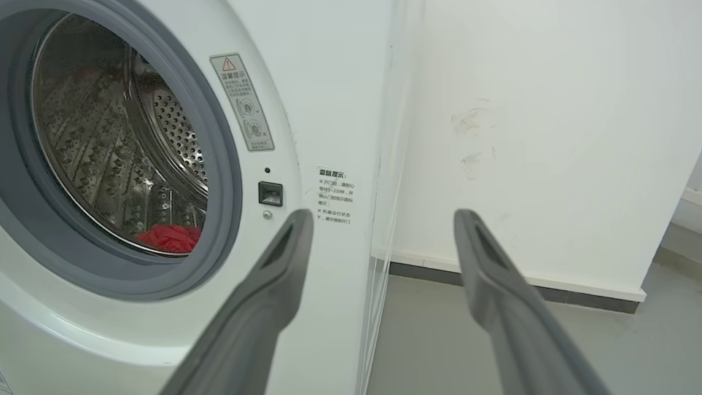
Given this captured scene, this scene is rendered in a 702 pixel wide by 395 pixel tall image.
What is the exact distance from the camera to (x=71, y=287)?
0.46 metres

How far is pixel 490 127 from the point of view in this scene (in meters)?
0.84

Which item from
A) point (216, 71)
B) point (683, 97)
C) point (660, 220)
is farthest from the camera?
point (660, 220)

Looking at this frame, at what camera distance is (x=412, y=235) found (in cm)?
100.1

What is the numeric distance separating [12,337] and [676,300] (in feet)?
4.98

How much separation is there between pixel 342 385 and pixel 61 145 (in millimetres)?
512

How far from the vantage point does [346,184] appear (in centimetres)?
30.1

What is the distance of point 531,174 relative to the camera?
0.86m

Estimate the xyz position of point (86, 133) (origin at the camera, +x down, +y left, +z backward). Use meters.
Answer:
(-0.095, 0.389, -0.549)

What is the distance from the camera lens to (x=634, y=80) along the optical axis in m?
0.73

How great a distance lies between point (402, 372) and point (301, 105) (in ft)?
2.14

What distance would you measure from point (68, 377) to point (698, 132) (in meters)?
1.26

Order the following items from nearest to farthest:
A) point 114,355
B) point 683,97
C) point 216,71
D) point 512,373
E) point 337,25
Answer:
point 512,373 < point 337,25 < point 216,71 < point 114,355 < point 683,97

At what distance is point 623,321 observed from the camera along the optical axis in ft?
2.94

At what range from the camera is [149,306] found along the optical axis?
0.45 m

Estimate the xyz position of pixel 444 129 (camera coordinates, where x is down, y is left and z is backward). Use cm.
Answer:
(-16.9, -23.0, -87.3)

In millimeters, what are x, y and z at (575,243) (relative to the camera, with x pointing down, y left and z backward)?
(118, -584, -887)

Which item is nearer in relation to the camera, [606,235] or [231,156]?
[231,156]

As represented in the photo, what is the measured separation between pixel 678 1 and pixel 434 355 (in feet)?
2.96

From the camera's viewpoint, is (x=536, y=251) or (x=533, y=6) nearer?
(x=533, y=6)

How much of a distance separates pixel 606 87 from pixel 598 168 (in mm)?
190

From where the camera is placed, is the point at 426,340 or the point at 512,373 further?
the point at 426,340

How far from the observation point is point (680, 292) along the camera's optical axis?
1005 mm
